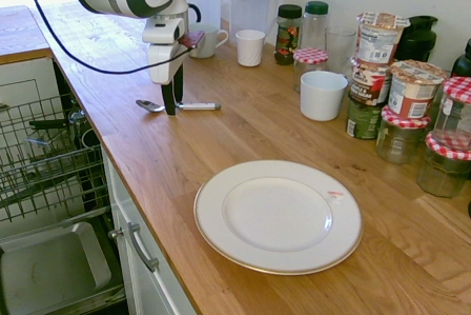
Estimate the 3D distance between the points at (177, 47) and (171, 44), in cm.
7.4
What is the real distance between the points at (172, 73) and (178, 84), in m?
0.12
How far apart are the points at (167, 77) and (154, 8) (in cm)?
13.5
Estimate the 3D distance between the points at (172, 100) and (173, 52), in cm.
10.4
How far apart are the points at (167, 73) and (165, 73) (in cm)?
0.4
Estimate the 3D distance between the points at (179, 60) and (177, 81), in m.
0.08
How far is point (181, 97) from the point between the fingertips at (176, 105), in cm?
3.8
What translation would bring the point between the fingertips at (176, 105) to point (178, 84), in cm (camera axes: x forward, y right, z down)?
1.3, 0.4, -5.1
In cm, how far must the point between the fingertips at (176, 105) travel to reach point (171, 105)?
5.3
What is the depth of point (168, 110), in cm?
90.3
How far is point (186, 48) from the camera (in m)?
0.94
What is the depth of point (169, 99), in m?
0.88
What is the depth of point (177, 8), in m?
0.80
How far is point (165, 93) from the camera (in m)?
0.87
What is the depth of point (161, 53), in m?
0.79
